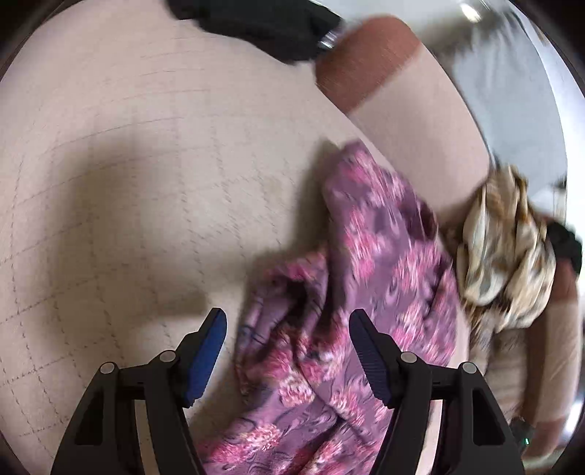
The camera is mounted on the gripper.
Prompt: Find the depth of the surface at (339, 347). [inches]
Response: From the lens, the surface at (339, 347) is about 5.8 inches away.

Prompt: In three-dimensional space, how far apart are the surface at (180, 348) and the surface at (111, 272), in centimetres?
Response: The surface at (111, 272) lies at a distance from the surface at (180, 348) of about 8.3 centimetres.

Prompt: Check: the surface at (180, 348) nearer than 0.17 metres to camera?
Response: Yes.

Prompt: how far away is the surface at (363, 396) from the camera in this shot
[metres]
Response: The distance from the camera to the surface at (363, 396) is 0.166 metres.

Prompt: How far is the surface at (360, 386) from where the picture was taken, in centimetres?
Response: The camera sees the surface at (360, 386) at a depth of 16.7 centimetres.

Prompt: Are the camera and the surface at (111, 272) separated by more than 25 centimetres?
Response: No.

